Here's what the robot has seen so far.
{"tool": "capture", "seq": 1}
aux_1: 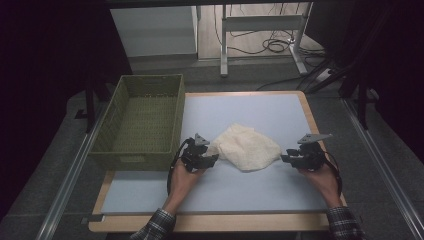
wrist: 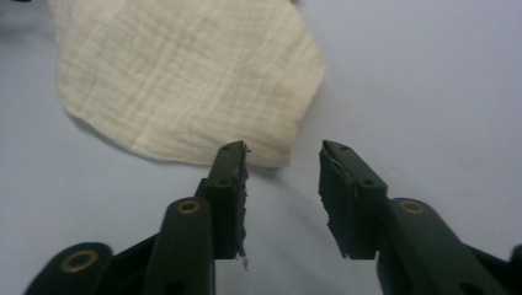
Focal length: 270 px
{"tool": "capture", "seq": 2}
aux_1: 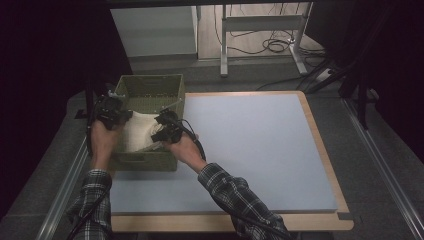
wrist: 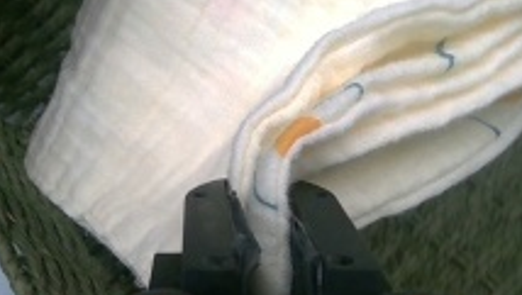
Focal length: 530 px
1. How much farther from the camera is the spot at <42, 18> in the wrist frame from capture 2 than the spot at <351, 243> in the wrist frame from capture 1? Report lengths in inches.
7.0 inches
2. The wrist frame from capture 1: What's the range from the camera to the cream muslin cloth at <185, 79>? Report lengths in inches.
6.9 inches
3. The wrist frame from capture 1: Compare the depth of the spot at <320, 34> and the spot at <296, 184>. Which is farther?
the spot at <320, 34>
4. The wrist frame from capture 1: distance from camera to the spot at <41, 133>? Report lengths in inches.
6.5 inches
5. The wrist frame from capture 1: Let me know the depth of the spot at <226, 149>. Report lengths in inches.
4.0 inches
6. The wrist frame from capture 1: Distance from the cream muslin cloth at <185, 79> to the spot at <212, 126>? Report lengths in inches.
1.8 inches
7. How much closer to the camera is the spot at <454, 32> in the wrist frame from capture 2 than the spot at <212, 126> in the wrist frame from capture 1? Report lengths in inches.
1.6 inches
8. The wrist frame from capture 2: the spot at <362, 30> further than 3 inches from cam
yes
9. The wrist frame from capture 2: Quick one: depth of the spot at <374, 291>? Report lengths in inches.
3.0 inches
